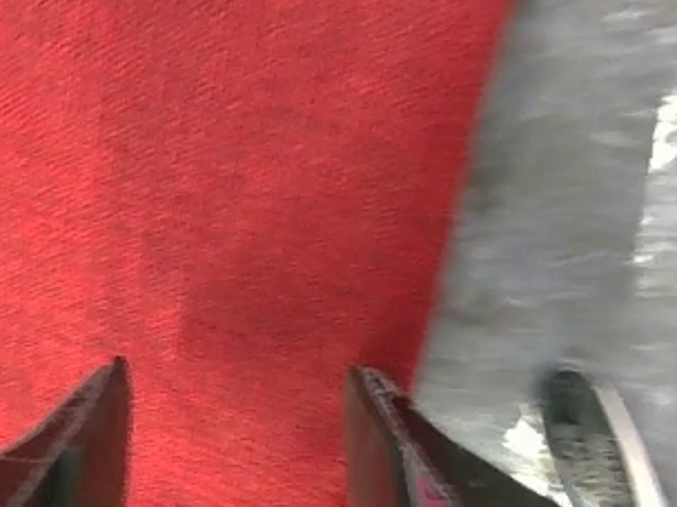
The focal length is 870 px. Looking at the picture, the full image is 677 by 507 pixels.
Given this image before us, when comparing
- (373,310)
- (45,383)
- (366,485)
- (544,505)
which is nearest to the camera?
(544,505)

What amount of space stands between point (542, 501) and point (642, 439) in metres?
0.07

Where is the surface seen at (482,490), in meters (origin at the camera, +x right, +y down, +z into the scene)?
(0.015, 0.025, 0.094)

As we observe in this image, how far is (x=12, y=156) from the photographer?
0.16m

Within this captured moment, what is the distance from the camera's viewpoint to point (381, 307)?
15.3 centimetres

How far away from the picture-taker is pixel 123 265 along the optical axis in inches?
6.35

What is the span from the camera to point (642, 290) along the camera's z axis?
14.3 centimetres

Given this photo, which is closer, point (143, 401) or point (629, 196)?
point (629, 196)

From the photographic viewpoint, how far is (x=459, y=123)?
5.52 inches

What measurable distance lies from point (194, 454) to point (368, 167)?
69mm

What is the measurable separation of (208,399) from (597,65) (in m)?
0.09

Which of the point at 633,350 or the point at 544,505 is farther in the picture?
the point at 633,350

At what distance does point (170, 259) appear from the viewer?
159mm

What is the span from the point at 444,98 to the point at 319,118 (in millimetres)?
20

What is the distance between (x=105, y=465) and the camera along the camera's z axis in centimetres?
12.6

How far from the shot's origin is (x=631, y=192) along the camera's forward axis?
0.455 ft

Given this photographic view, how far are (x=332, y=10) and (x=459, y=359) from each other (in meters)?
0.06

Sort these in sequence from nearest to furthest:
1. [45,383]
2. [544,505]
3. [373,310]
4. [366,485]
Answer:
[544,505] < [366,485] < [373,310] < [45,383]

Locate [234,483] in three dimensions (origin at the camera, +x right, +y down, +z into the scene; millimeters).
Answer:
(-21, 46, 172)

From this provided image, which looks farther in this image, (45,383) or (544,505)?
(45,383)

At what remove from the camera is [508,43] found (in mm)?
136

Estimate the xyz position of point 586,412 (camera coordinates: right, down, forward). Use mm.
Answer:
(41, 27, 149)

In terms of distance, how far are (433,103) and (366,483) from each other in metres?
0.06
